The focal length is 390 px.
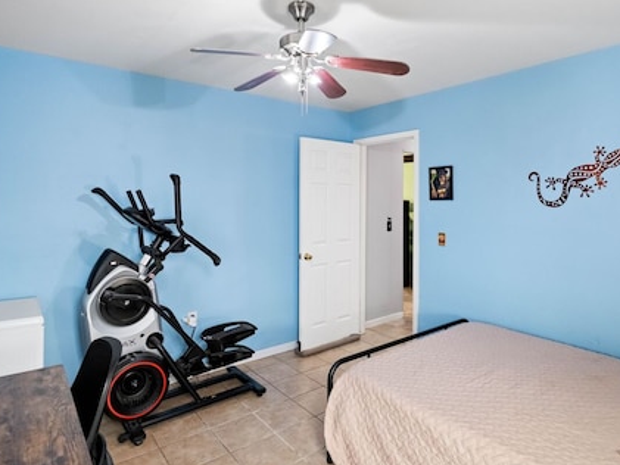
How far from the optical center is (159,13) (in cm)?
207

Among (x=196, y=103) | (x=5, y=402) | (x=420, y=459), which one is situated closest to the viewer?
(x=5, y=402)

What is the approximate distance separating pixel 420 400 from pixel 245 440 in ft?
4.18

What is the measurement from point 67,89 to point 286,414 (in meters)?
2.78

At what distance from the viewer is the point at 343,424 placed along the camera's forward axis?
7.30 feet

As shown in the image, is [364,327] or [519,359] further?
[364,327]

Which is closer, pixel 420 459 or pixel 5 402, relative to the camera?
pixel 5 402

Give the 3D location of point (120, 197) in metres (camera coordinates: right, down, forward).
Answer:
(-1.43, -0.28, 3.04)

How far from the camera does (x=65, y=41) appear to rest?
246cm

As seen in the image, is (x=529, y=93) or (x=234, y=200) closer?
(x=529, y=93)

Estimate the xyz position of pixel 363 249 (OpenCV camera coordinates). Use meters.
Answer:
(0.61, 0.17, 4.37)

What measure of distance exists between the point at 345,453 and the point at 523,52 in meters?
2.74

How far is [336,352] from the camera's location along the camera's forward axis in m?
4.05

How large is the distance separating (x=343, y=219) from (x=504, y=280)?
1.70m

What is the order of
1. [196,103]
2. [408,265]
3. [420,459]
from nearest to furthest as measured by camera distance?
1. [420,459]
2. [196,103]
3. [408,265]

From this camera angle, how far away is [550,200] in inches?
108

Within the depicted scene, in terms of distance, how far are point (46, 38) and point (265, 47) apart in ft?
4.36

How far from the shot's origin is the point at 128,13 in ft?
6.81

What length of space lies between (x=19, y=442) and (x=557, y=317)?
3044mm

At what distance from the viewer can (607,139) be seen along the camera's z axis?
7.94ft

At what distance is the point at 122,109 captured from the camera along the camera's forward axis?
9.86ft

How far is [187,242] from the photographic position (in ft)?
10.4

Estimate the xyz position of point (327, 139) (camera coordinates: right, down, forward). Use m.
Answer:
(0.20, -1.02, 4.17)
